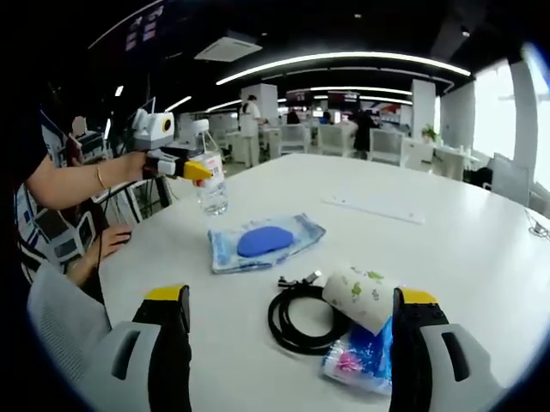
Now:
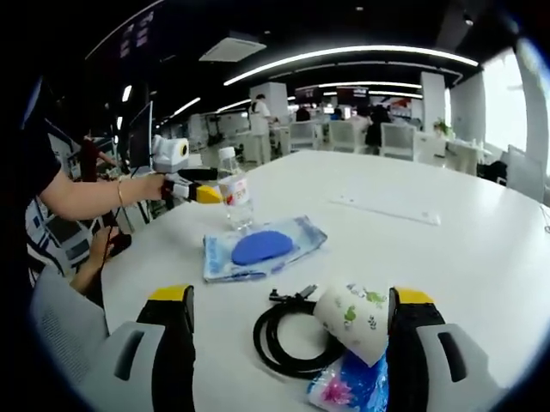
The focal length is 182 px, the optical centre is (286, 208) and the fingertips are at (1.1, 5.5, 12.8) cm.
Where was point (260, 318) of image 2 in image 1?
[272, 302]
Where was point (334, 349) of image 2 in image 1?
[340, 327]
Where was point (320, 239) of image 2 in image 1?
[319, 233]
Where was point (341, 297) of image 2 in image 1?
[346, 277]
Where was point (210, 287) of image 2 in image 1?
[218, 277]
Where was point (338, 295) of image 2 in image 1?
[343, 276]
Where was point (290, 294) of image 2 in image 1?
[297, 280]
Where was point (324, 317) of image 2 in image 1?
[332, 295]
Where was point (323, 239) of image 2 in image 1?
[321, 233]
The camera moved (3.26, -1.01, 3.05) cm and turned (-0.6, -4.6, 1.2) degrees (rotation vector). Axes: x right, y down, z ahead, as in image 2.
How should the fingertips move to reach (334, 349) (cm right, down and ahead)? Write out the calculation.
In image 1: (340, 327)
Lens distortion: noticeable, but triangulation still works here
With the camera's turn undone = (340, 327) rotated by (0.6, 4.6, -1.2) degrees = (358, 326)
Disparity in x = 358 − 334 = 24 px
Pixels from centre = 358 − 286 = 72 px
Depth = (focal length × move right − pixels from centre × move ahead) / disparity = (182 × 3.26 − 72 × 3.05) / 24 = (593.32 − 219.6) / 24 = 373.72 / 24 = 15.6 cm
Right of the camera ≈ 5.4 cm
Down from the camera ≈ 16.1 cm
Offset = (right, down, depth) − fingertips = (5.4, 16.1, 15.6) − (1.1, 5.5, 12.8) = (4.3, 10.6, 2.8) cm
Would closing now pinch that exact spot? no
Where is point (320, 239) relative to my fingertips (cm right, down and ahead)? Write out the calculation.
In image 1: (319, 233)
Lens distortion: small
With the camera's turn undone = (319, 233) rotated by (0.6, 4.6, -1.2) degrees = (335, 231)
Disparity in x = 335 − 320 = 15 px
Pixels from centre = 335 − 286 = 49 px
Depth = (focal length × move right − pixels from centre × move ahead) / disparity = (182 × 3.26 − 49 × 3.05) / 15 = (593.32 − 149.45) / 15 = 443.87 / 15 = 29.6 cm
Right of the camera ≈ 5.5 cm
Down from the camera ≈ 5.2 cm
Offset = (right, down, depth) − fingertips = (5.5, 5.2, 29.6) − (1.1, 5.5, 12.8) = (4.4, -0.3, 16.8) cm
Would closing now pinch that exact spot? no
